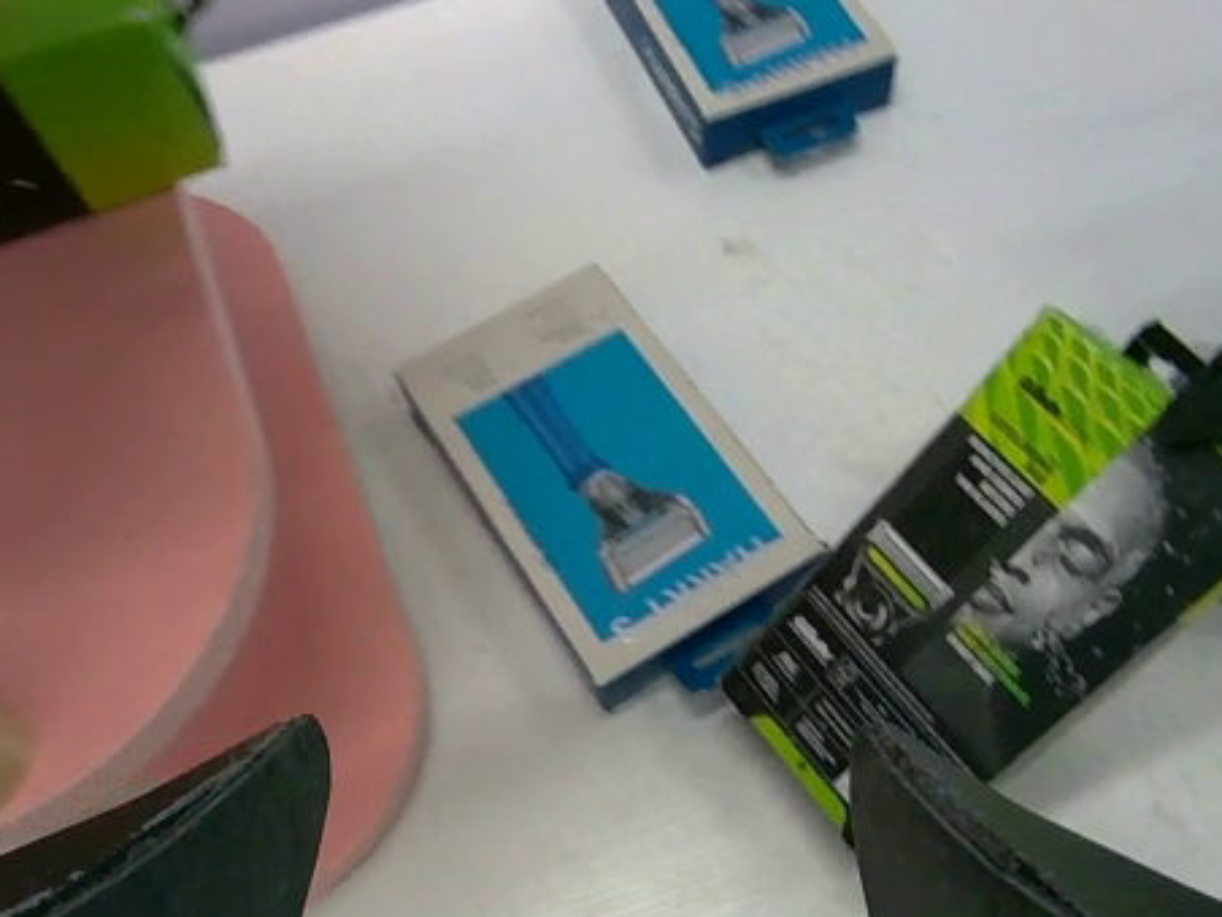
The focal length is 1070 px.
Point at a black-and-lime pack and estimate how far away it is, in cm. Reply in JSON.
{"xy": [1044, 539], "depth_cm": 33.6}
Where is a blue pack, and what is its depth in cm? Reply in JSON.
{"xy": [761, 50], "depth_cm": 56.3}
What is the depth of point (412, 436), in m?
0.52
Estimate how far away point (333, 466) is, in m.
0.49
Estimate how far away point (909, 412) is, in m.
0.51
